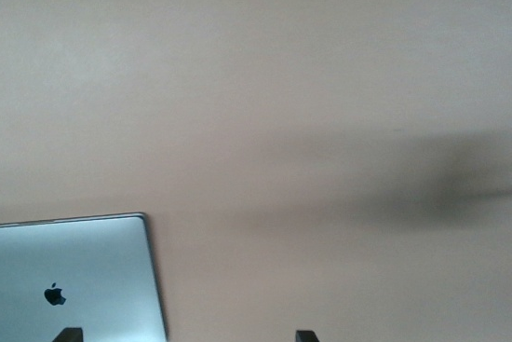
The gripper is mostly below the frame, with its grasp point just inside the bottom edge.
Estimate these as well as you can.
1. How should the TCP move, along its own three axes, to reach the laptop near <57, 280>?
Left: 8.5 inches, then down: 3.4 inches, then forward: 13.7 inches.
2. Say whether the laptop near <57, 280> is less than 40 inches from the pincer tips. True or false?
True.
